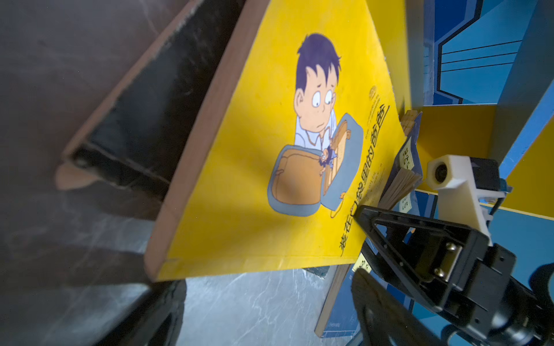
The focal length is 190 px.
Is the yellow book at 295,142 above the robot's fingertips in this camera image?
yep
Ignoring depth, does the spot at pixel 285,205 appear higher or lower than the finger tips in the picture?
higher
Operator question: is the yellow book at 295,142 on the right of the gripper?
yep
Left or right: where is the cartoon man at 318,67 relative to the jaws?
right
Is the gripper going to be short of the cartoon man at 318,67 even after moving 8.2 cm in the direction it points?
nope
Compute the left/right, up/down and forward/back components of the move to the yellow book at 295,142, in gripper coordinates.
right 1.3 cm / up 5.7 cm / forward 2.8 cm
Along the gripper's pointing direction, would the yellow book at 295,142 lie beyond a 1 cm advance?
yep
